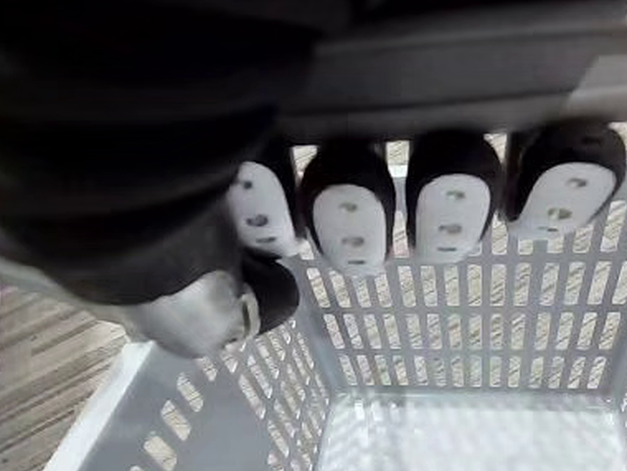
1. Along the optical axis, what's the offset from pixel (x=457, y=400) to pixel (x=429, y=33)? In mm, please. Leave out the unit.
-312
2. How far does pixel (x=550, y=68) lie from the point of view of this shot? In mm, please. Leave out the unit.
68
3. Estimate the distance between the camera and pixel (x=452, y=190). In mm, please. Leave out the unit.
85
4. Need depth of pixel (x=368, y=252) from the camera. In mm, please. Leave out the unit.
100
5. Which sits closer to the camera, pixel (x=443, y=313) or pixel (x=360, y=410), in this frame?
pixel (x=443, y=313)
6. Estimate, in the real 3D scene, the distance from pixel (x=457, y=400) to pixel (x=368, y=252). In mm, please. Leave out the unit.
325
